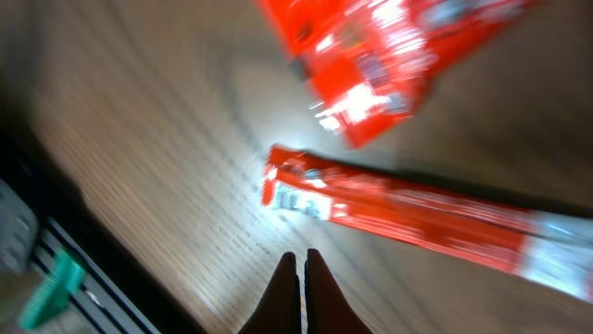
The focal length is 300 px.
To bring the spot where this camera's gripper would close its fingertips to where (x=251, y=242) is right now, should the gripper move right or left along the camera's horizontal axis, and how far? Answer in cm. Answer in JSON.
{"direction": "left", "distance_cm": 2.5}

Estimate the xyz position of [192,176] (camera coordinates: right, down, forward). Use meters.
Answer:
(-0.063, 0.007, 0.188)

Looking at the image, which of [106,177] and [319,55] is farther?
[106,177]

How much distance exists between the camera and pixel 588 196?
118 millimetres

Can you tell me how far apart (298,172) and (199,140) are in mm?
66

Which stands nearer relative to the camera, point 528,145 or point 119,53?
point 528,145

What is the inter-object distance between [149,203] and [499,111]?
20.8 cm

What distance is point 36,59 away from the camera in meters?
0.218

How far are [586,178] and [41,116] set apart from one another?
0.333 metres

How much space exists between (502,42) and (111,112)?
223 mm

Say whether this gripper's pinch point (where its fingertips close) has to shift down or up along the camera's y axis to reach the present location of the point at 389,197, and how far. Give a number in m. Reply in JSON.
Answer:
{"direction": "up", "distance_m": 0.020}

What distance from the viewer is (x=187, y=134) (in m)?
0.182

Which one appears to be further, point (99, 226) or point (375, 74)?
point (99, 226)

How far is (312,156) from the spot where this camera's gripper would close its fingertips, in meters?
0.074

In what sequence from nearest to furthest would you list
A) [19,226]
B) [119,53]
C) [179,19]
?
[179,19], [119,53], [19,226]

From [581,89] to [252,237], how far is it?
0.545ft

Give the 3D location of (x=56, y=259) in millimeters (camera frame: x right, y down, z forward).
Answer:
(-175, 69, 220)

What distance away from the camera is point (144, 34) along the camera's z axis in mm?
179

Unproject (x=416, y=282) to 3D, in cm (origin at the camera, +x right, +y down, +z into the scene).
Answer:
(6.2, 5.9, 15.0)

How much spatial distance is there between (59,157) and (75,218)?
0.049 meters

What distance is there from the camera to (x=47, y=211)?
0.721 ft

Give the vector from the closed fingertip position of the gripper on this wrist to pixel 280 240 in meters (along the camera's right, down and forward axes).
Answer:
(-0.008, 0.009, 0.079)

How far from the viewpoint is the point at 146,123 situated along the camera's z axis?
7.59 inches

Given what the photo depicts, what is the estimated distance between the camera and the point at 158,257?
21.4 centimetres

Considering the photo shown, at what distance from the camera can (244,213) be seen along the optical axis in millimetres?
179

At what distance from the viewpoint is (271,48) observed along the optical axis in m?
0.153

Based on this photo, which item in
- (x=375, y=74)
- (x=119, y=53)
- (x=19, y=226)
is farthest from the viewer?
(x=19, y=226)
